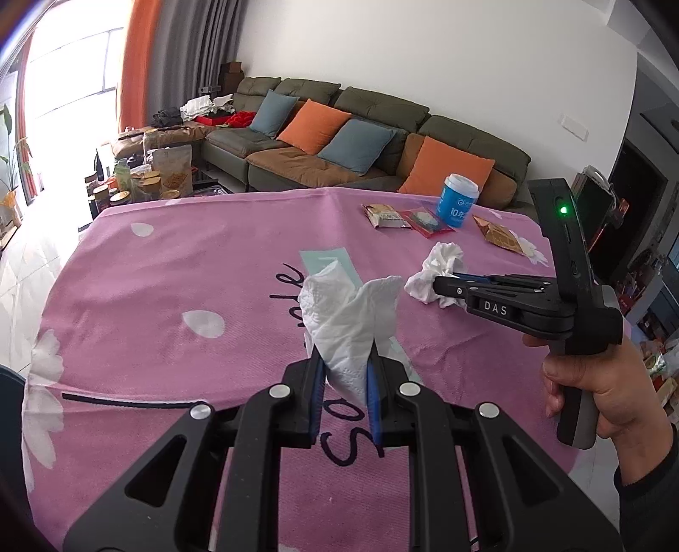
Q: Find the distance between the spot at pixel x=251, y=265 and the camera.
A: 9.1 in
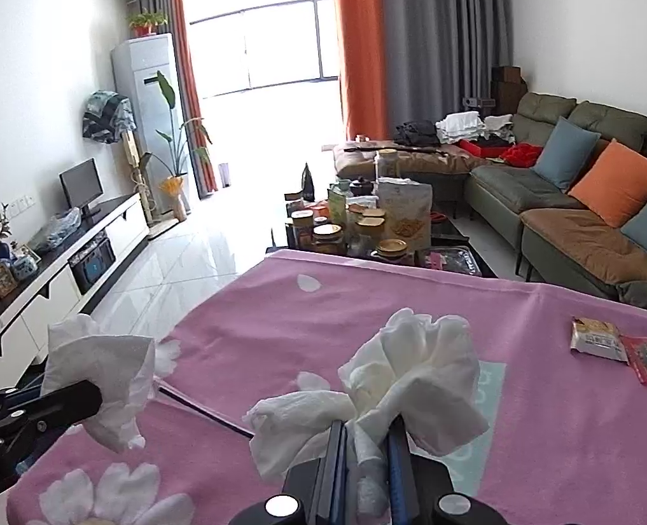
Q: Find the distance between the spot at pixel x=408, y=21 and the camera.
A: 121.6 in
